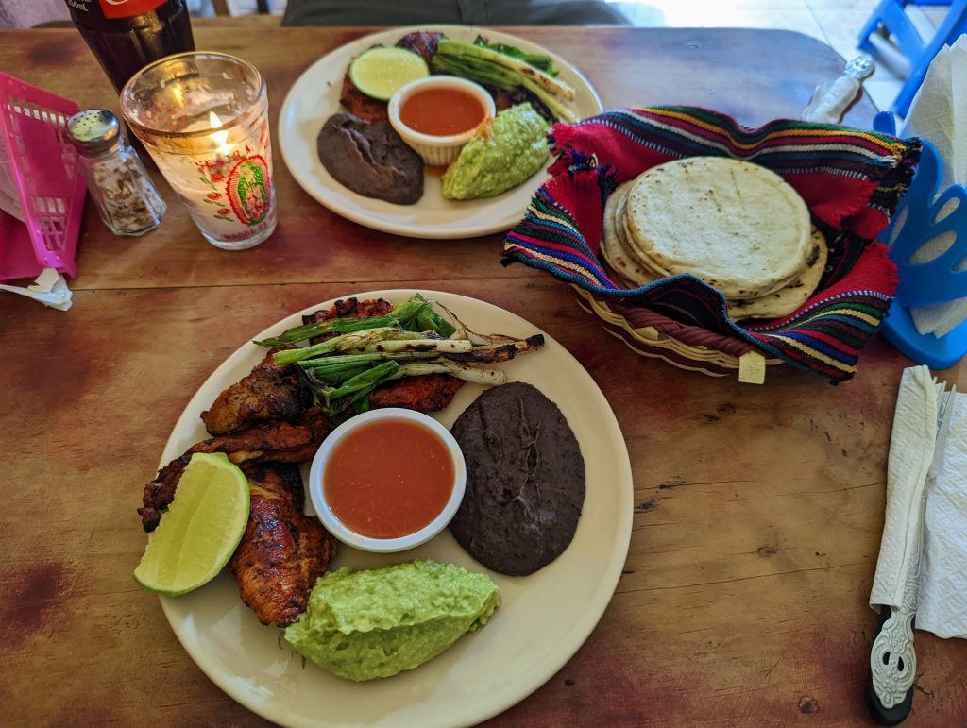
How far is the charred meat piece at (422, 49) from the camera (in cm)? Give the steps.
Edges: (396, 42), (434, 69)
Real size ≈ 4.2 cm
Apparent size = √((434 - 396)² + (69 - 42)²) = 47 px
Focal length ≈ 700 px
Distance from the camera = focal length · real size / apparent size = 700 · 4.2 / 47 = 62.6 cm
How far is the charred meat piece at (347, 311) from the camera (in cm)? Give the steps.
Edges: (302, 316), (392, 305)
Real size ≈ 6.0 cm
Apparent size = √((392 - 302)² + (316 - 305)²) = 91 px
Distance from the camera = focal length · real size / apparent size = 700 · 6.0 / 91 = 46.2 cm
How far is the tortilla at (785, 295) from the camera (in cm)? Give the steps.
Edges: (729, 318), (824, 237)
Real size ≈ 8.2 cm
Apparent size = √((824 - 729)² + (318 - 237)²) = 125 px
Distance from the camera = focal length · real size / apparent size = 700 · 8.2 / 125 = 45.9 cm
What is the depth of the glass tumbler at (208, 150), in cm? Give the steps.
Edges: (154, 62), (272, 234)
Real size ≈ 14.6 cm
Apparent size = √((272 - 154)² + (234 - 62)²) = 209 px
Distance from the camera = focal length · real size / apparent size = 700 · 14.6 / 209 = 48.9 cm
